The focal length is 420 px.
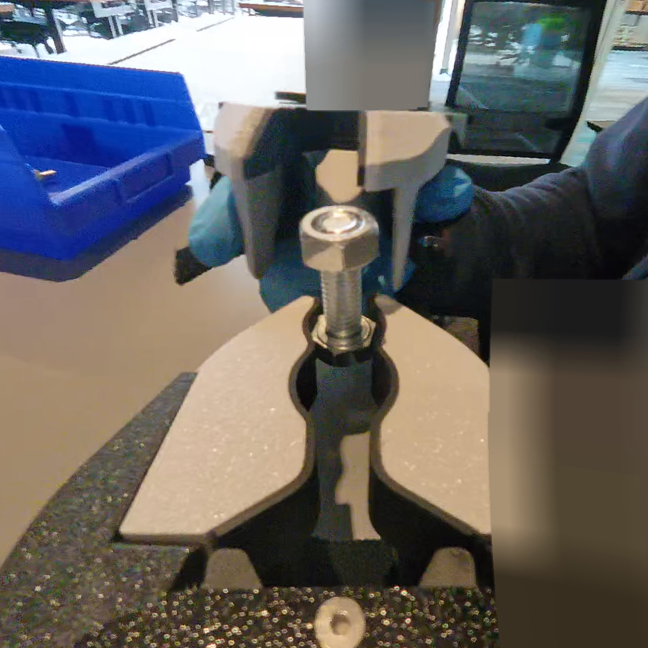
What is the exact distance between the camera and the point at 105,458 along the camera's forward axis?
75 mm

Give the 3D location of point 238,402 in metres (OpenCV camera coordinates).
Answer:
(-0.017, 0.016, 0.086)

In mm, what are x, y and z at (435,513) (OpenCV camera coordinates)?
(17, 29, 63)

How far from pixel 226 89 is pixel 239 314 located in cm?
74.6

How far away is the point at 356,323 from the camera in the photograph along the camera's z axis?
0.108m

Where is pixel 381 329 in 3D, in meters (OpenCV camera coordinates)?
(0.015, 0.002, 0.109)

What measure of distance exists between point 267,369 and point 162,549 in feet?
0.137

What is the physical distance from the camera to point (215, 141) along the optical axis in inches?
4.60

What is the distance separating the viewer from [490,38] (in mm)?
1374

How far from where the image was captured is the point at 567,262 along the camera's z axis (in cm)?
31.7

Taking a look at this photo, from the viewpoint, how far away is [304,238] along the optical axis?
9.2 cm

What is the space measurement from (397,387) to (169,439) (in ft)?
0.149

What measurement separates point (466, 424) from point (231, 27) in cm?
220.4

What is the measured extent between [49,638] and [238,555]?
0.023 meters

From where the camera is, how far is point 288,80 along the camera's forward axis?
0.966m

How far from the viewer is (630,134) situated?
0.300 metres

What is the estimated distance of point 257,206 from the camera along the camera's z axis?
14.3 centimetres
